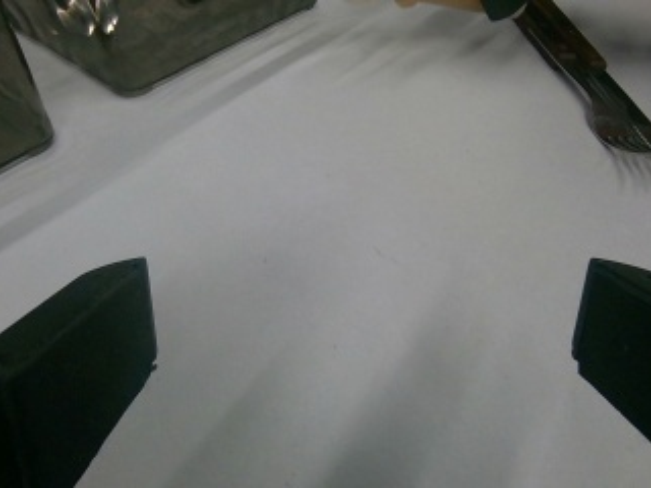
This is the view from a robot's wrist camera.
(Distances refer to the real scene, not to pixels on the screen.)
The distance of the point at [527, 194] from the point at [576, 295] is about 5 centimeters.
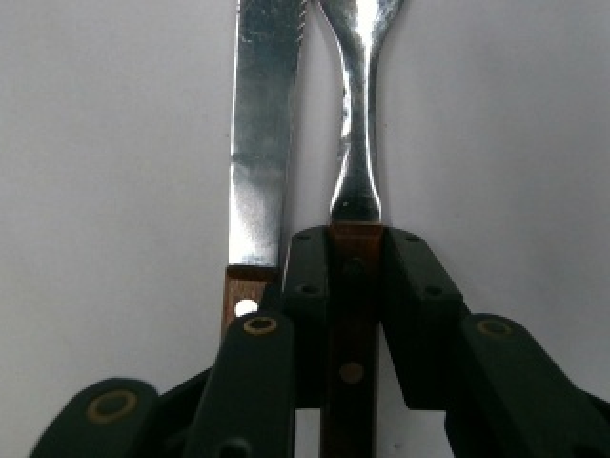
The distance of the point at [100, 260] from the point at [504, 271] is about 10 centimeters.
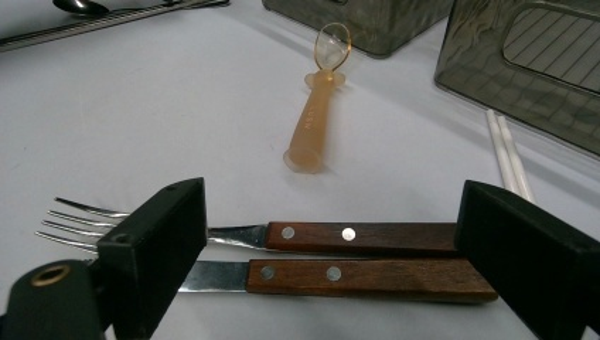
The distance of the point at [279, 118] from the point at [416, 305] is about 13 centimeters.
